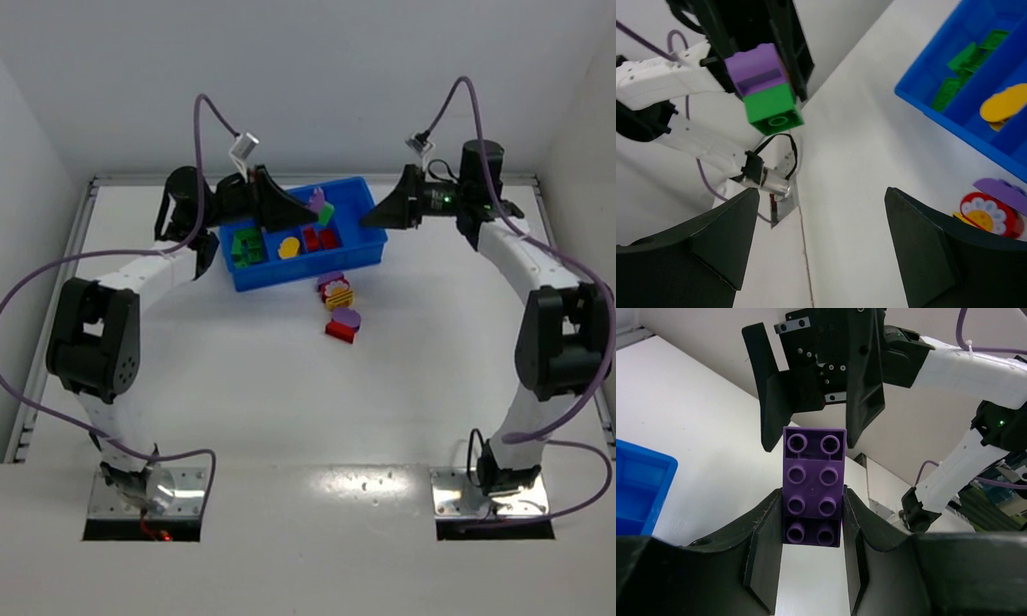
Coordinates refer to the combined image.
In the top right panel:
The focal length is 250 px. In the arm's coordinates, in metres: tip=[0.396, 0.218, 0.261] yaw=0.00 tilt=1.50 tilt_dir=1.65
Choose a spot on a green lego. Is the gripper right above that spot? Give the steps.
Green lego: at (771, 107)
Where the gripper would land: (989, 260)
Error right in the picture ≈ -0.005 m
Error up in the picture ≈ 0.049 m
Picture right, in the arm's axes = (cos(yaw), sin(yaw)) = (cos(0.00), sin(0.00)) = (1.000, 0.000)
Picture up, in the arm's axes = (-sin(yaw), cos(yaw)) = (0.000, 1.000)
Move = error right × picture right + error up × picture up = -0.005 × (1.000, 0.000) + 0.049 × (0.000, 1.000) = (-0.005, 0.049) m
Goal = tip + move = (0.396, 0.218) + (-0.005, 0.049) = (0.391, 0.267) m
Distance to move = √((-0.005)² + 0.049²) = 0.049 m
Lined up (within 0.02 m)? 0.049 ≥ 0.02, so no
